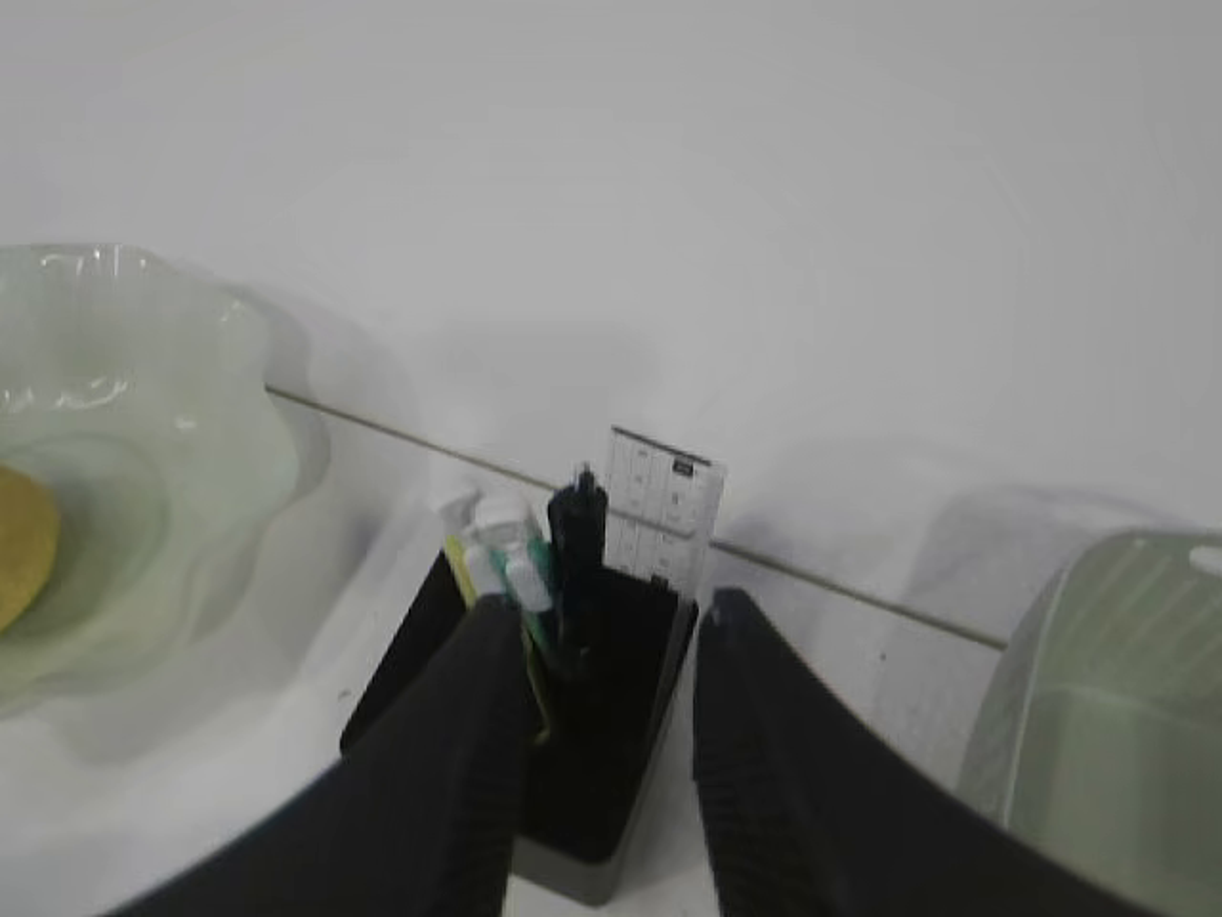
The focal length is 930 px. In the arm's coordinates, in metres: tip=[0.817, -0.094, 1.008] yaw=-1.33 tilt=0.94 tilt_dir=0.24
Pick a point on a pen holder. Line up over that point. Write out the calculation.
Pen holder: at (587, 774)
Where the gripper would land: (594, 831)
Gap right in the picture ≈ -0.002 m
Gap up in the picture ≈ 0.017 m
Picture right, in the arm's axes = (cos(yaw), sin(yaw)) = (cos(-1.33), sin(-1.33)) = (0.238, -0.971)
Picture up, in the arm's axes = (-sin(yaw), cos(yaw)) = (0.971, 0.238)
Move = gap right × picture right + gap up × picture up = -0.002 × (0.238, -0.971) + 0.017 × (0.971, 0.238) = (0.016, 0.006) m
Goal = tip + move = (0.817, -0.094) + (0.016, 0.006) = (0.833, -0.088) m
Distance to move = √(0.016² + 0.006²) = 0.017 m
Lined up to begin with (within 0.02 m)? 0.017 < 0.02, so yes
